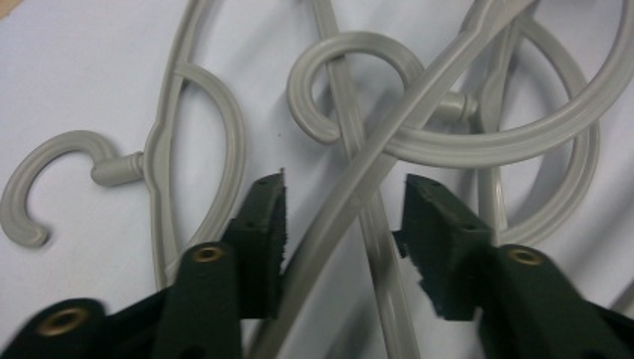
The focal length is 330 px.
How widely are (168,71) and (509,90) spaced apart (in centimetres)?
18.9

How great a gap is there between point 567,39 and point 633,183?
8.4 centimetres

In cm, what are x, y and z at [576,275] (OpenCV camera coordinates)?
(10.4, 3.8, 12.9)

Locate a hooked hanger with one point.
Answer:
(157,157)

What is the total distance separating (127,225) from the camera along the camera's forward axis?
16.1 cm

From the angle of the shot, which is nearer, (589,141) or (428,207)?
(428,207)

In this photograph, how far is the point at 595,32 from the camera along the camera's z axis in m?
0.173

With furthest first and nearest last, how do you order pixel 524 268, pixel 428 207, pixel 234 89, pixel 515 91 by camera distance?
pixel 234 89
pixel 515 91
pixel 428 207
pixel 524 268

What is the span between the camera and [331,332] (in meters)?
0.131

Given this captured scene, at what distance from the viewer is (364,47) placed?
15.8cm

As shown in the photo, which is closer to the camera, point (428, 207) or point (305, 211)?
point (428, 207)

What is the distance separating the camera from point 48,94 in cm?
20.6

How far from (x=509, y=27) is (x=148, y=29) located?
21.8 centimetres

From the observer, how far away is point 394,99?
0.563ft

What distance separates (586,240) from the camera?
0.133m

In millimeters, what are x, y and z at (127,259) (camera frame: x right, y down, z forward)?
(-91, 38, 154)

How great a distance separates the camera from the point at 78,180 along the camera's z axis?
0.176 m

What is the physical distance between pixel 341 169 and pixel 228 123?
2.58 inches
